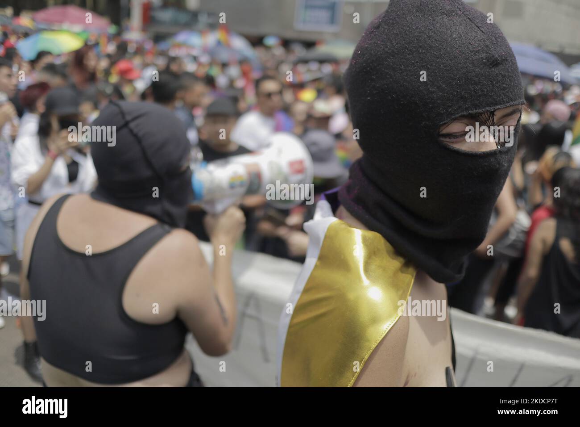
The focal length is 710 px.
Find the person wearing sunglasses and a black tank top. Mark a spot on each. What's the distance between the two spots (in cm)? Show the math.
Person wearing sunglasses: pixel (262, 116), depth ≈ 432.4 cm
Black tank top: pixel (97, 308), depth ≈ 192.7 cm
Offset across the image ≈ 91.5 cm
Depth offset = 432.4 - 192.7 = 239.7 cm
Straight-line distance = sqrt(offset across the image^2 + depth offset^2) = sqrt(91.5^2 + 239.7^2) = 256.6 cm
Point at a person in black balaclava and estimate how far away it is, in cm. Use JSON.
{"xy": [130, 261], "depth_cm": 191.5}
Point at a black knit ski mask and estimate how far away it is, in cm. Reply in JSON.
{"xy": [144, 161], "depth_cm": 198.1}
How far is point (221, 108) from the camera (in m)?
3.435
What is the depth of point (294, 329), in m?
1.701
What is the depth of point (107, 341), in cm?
193.3
